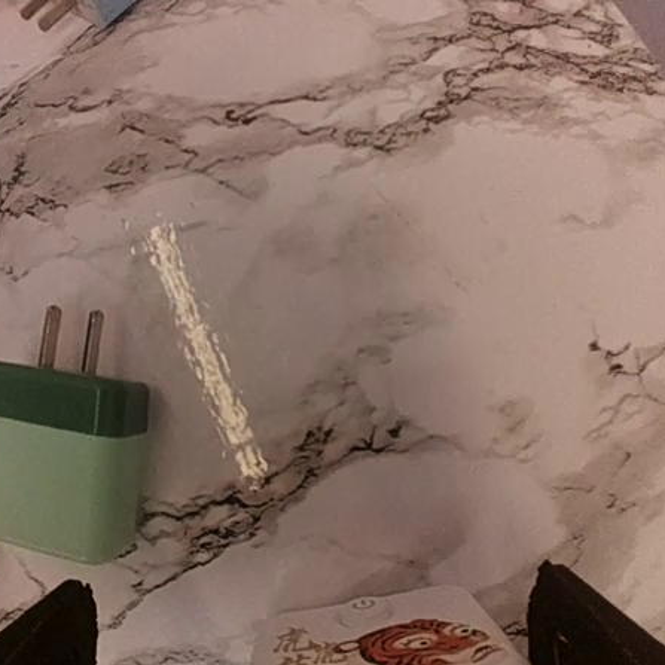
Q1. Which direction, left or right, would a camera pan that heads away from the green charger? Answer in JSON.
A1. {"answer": "right"}

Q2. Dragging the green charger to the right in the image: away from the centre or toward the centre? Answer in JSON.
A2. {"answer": "toward the centre"}

